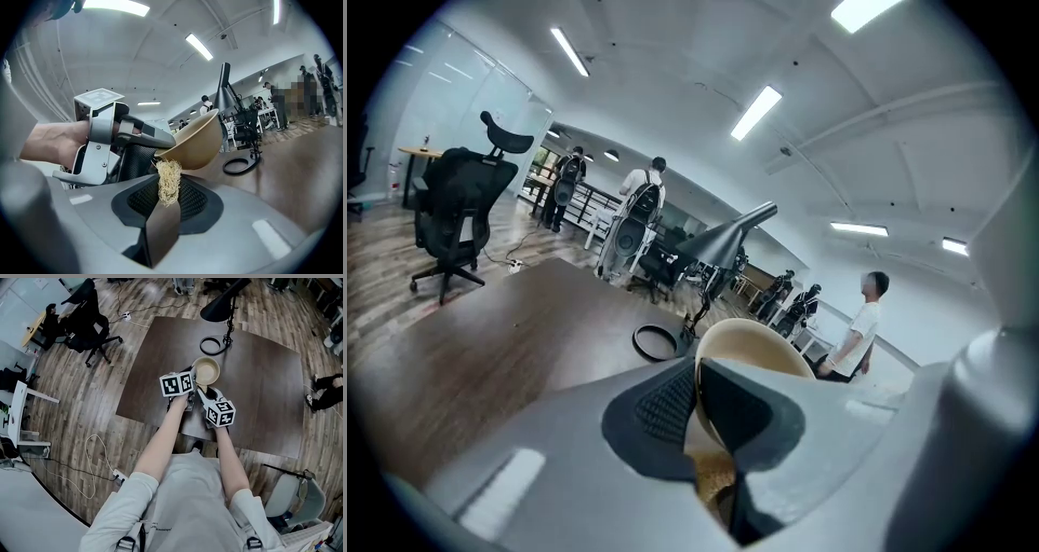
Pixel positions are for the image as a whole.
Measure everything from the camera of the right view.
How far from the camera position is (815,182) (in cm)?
246.7

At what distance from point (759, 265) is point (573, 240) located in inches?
179.90

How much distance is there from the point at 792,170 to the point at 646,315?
3777 millimetres

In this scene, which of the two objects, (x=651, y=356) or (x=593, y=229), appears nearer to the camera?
(x=651, y=356)

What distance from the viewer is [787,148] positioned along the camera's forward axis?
66.62 inches

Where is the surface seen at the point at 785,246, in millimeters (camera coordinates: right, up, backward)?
(2295, 803, -3782)

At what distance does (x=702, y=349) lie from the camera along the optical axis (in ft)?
0.38

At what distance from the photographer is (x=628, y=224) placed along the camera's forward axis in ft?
5.33

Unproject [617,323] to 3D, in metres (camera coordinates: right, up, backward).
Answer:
(-0.218, -0.127, -0.424)

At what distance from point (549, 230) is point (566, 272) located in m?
2.78

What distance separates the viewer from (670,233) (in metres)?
2.96

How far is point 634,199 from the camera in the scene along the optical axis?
1559 millimetres

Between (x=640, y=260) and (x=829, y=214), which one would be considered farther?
(x=829, y=214)

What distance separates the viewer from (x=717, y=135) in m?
2.62

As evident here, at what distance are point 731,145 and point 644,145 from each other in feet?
5.81

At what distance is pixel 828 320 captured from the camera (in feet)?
9.63

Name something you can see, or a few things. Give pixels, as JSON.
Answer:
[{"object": "person", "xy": [865, 323]}]

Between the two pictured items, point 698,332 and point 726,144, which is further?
point 726,144
